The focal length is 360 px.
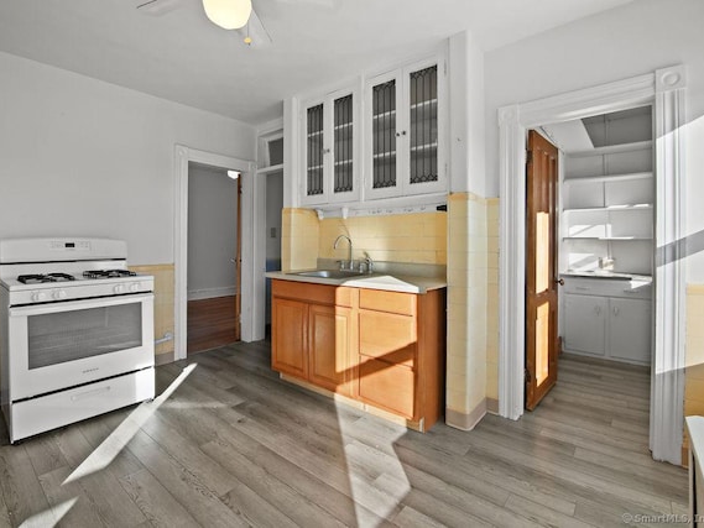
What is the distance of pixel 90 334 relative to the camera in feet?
8.38

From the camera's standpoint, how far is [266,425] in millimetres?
2476

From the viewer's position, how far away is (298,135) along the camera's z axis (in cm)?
357

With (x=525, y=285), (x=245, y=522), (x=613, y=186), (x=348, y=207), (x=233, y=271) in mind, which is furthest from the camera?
(x=233, y=271)

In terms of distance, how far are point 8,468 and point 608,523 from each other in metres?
3.05

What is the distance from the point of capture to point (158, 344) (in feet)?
12.2

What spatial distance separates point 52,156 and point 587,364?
17.4ft

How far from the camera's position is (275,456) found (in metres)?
2.12

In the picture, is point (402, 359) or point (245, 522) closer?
point (245, 522)

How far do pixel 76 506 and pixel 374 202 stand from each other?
8.36 feet

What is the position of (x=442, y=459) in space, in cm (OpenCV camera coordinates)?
(52, 113, 210)

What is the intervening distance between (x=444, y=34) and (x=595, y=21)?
36.1 inches

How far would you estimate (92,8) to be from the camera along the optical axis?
7.43 feet

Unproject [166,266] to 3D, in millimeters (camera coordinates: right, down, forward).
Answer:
(-1894, 24, 3750)

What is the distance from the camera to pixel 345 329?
271 centimetres

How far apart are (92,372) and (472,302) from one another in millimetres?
2654

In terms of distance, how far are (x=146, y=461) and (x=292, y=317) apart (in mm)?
1383

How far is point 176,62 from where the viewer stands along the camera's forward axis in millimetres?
2925

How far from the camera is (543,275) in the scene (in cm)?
291

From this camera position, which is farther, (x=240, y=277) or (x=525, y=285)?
(x=240, y=277)

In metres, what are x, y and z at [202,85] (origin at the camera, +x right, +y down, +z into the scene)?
(-1.37, -1.63, 3.35)

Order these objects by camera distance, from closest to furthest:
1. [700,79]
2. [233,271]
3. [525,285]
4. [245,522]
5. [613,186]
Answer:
[245,522], [700,79], [525,285], [613,186], [233,271]

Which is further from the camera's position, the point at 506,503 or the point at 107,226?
the point at 107,226
